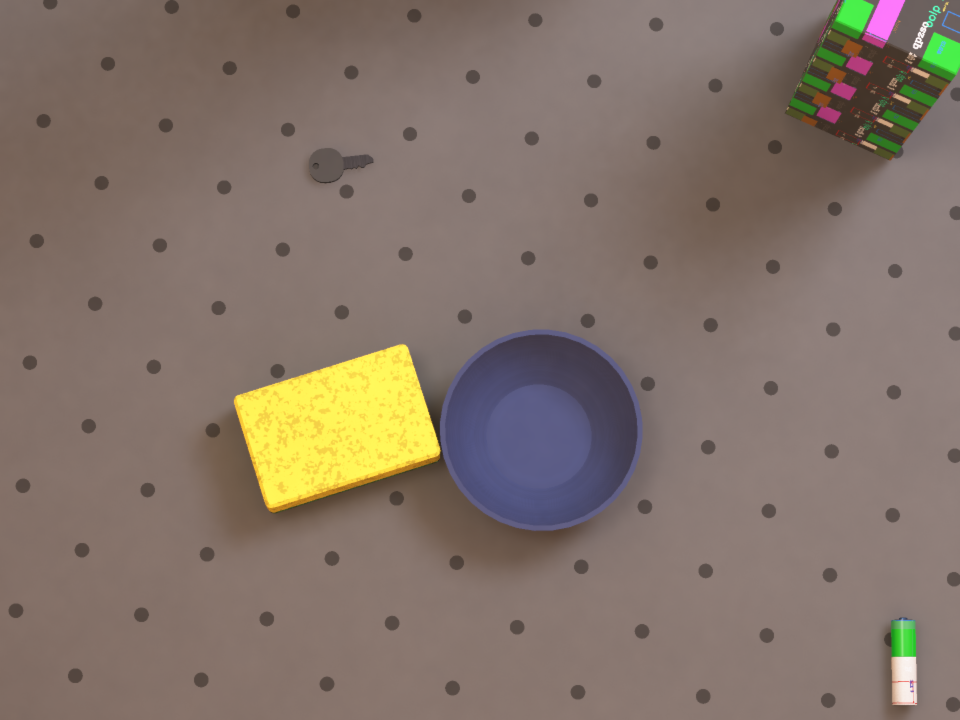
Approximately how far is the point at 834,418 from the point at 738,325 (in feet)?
0.262

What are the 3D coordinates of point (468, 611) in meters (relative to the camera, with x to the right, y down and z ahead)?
(-0.007, 0.149, 1.634)

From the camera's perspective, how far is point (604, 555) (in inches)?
64.56

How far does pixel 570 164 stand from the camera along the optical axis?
1674 millimetres

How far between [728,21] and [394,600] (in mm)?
407

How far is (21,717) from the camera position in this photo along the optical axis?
5.313ft

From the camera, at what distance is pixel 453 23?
1.686 m

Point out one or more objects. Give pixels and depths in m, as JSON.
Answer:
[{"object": "key", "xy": [334, 164], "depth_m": 1.668}, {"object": "box", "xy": [879, 70], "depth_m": 1.520}]

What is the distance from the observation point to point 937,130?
168.2cm

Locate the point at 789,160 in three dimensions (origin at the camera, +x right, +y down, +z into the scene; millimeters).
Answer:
(188, -121, 1677)

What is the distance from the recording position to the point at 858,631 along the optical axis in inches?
64.42

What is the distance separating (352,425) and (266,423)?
0.050 m

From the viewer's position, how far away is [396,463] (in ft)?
5.276

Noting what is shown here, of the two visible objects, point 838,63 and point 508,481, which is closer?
point 838,63

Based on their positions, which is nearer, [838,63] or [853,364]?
[838,63]

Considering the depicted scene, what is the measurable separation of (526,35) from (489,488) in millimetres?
280

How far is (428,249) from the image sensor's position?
166.5 cm
